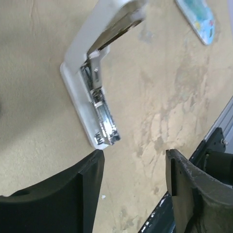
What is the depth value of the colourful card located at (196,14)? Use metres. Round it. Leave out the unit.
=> 0.38
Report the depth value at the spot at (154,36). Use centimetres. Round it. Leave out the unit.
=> 31
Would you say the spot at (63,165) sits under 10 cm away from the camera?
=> No.
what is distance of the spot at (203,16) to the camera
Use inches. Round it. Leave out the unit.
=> 16
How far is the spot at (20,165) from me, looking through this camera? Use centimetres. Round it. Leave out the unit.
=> 20
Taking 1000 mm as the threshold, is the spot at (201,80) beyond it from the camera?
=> No.
